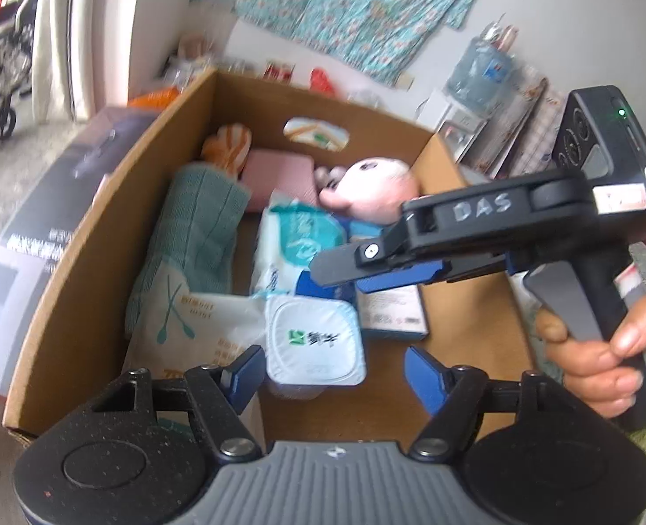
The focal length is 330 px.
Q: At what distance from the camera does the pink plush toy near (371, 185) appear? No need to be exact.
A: Around 330 millimetres
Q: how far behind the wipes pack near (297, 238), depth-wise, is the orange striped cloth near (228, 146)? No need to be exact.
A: Around 64 millimetres
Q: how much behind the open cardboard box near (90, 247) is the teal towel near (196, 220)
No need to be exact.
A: Around 92 millimetres
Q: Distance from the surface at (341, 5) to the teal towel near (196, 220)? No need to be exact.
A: Around 1624 millimetres
